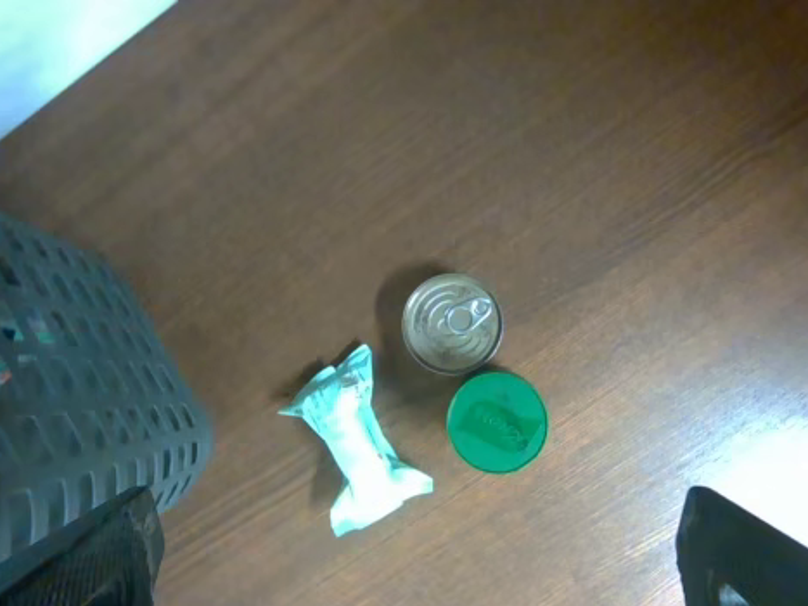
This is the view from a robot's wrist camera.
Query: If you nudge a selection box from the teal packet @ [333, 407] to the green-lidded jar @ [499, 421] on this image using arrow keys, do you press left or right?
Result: right
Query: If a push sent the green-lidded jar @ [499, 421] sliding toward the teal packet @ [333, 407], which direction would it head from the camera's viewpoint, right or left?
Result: left
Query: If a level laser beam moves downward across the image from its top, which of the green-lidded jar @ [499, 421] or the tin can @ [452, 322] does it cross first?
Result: the tin can
